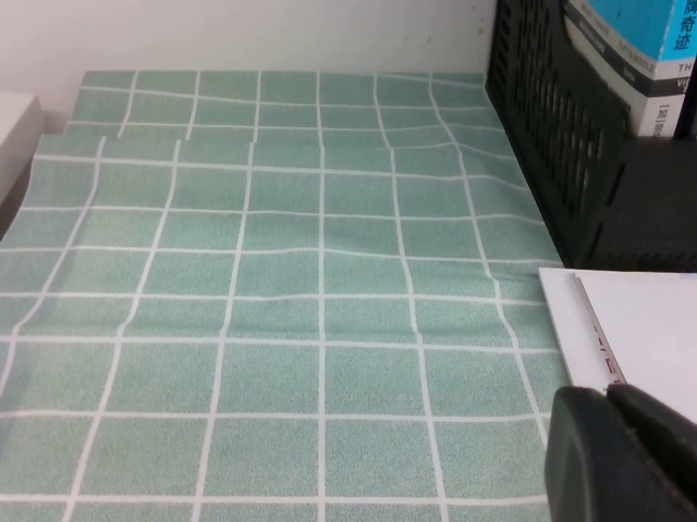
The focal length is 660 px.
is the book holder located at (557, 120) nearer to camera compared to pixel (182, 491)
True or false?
false

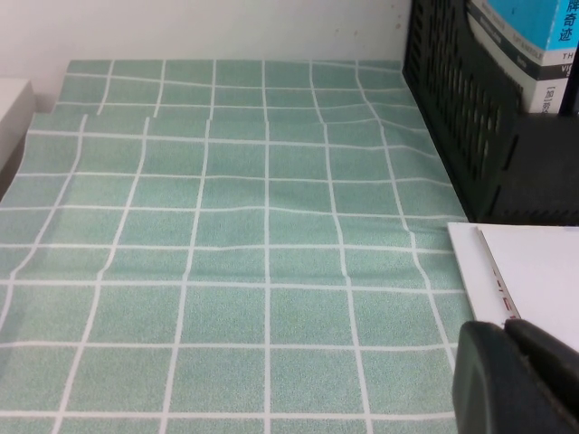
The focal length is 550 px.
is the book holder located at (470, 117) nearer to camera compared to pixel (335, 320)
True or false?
false

